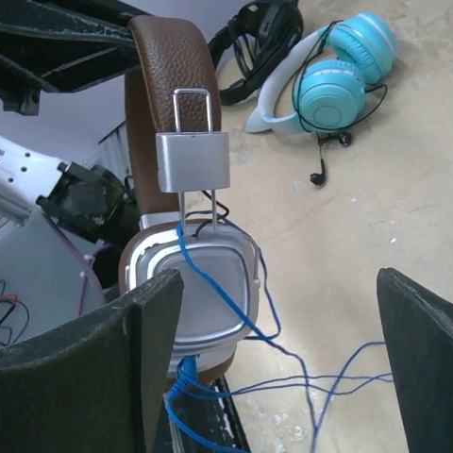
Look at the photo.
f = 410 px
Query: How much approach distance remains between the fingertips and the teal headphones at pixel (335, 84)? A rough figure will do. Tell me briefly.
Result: Around 336 mm to go.
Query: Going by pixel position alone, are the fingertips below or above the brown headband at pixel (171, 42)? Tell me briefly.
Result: In the image, the fingertips are below the brown headband at pixel (171, 42).
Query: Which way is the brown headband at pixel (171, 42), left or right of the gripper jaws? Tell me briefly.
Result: From what I can see, left.
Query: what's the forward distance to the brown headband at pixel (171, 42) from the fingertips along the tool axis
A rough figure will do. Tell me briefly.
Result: Roughly 101 mm.
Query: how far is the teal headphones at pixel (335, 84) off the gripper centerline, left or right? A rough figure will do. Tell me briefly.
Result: About 60 mm to the right.
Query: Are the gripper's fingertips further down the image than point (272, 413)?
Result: No.
